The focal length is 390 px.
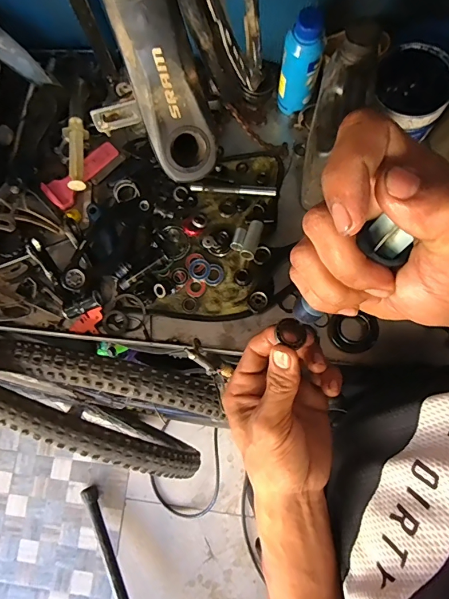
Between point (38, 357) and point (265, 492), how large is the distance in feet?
1.89

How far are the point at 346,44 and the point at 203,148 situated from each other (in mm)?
221

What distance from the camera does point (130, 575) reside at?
121.9cm

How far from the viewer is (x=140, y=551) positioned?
1259 mm

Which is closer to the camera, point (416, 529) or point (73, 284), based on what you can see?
point (416, 529)

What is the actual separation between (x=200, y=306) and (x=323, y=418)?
261 millimetres

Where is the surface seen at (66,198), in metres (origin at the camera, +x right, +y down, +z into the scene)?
(-0.228, -0.146, 0.568)

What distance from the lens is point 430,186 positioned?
0.509ft

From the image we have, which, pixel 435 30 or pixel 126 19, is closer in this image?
pixel 126 19

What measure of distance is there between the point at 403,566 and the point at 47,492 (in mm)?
1364

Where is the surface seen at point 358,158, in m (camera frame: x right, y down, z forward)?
(0.052, -0.055, 0.154)

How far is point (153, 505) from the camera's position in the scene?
1.29 metres

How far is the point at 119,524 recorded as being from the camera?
127.7cm

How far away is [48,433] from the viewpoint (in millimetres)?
694

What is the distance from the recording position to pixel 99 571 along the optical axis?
1.26m

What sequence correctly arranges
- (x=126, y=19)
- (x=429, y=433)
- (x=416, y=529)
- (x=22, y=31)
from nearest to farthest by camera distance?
(x=126, y=19), (x=416, y=529), (x=429, y=433), (x=22, y=31)

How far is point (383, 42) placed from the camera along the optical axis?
1.633 ft

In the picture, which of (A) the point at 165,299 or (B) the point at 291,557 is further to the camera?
(A) the point at 165,299

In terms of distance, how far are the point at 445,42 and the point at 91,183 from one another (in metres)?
0.51

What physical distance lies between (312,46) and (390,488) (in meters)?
0.47

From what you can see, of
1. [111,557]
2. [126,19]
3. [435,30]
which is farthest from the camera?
[111,557]

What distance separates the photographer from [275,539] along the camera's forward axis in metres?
0.30

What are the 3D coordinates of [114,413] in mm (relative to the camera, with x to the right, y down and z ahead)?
(-354, 366, 1264)
